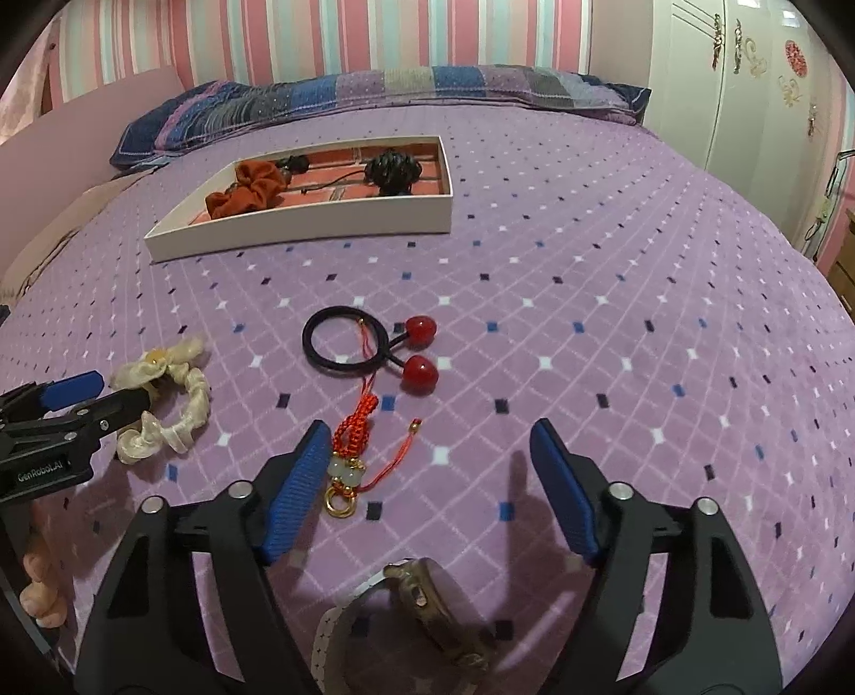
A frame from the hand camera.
Which is nearest the camera out of the watch and the red bead at column 420, row 377? Answer in a sentence.

Checking the watch against the red bead at column 420, row 377, the one with less depth is the watch.

